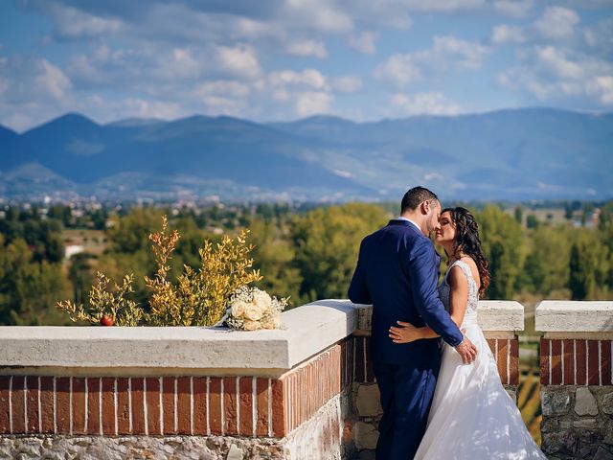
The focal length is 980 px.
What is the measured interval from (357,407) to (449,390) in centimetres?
93

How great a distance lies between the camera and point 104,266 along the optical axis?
245ft

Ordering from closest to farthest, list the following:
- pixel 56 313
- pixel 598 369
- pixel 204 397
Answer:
pixel 204 397 < pixel 598 369 < pixel 56 313

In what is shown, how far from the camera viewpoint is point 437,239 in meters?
5.87

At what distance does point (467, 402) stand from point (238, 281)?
6.41 ft

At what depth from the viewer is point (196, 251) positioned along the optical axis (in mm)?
69500

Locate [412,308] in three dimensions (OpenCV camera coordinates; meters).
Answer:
(0.58, 0.43, 5.40)

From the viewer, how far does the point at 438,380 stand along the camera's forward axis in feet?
17.9

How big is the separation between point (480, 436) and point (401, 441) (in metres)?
0.43

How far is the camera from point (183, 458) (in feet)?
15.3

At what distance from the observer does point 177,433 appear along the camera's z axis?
4660 mm

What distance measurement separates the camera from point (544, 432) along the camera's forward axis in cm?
561

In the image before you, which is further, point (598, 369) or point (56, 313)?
point (56, 313)

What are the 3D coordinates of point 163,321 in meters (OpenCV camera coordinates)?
(-0.96, 0.61, 6.53)

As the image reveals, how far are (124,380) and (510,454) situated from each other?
2.10 m

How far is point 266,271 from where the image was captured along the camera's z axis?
2985 inches

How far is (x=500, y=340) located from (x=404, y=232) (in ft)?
3.11

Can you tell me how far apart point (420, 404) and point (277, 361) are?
1233mm

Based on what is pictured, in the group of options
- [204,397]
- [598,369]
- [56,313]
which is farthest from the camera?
[56,313]

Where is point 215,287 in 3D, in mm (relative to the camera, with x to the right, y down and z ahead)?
(-598, 383, 6461)

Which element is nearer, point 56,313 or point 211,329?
point 211,329

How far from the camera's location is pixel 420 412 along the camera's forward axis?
17.6 ft

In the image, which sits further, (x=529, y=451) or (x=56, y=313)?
(x=56, y=313)
